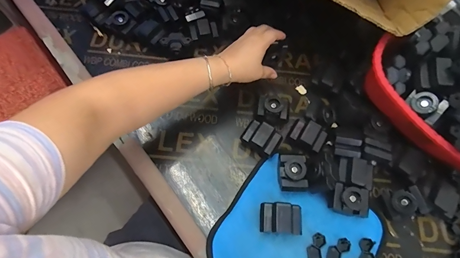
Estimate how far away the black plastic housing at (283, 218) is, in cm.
40.7
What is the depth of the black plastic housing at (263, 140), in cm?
46.1
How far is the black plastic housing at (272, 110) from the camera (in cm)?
48.2
